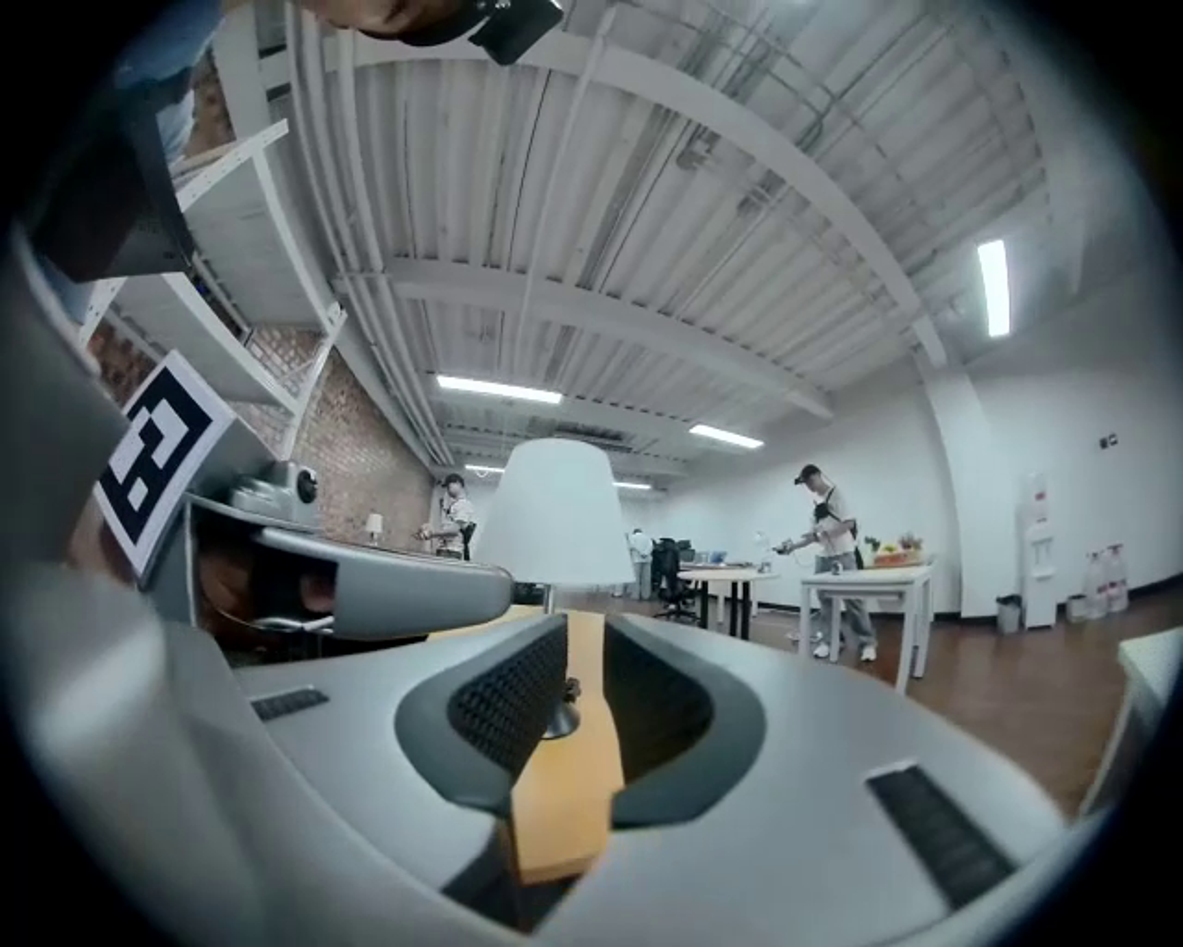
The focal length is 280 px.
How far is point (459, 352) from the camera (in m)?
2.619
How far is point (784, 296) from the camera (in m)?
1.742
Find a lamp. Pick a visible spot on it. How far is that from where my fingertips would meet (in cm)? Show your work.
Where the fingertips would meet: at (572, 601), depth ≈ 10.7 cm
Lamp: at (549, 520), depth ≈ 28.9 cm
Ahead = object depth - fingertip depth = 28.9 - 10.7 = 18.2 cm
Right of the fingertips ≈ -3.5 cm
Down from the fingertips ≈ -0.1 cm
Distance = sqrt(ahead^2 + right^2 + down^2) = sqrt(18.2^2 + (-3.5)^2 + (-0.1)^2) = 18.5 cm
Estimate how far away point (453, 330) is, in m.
2.307
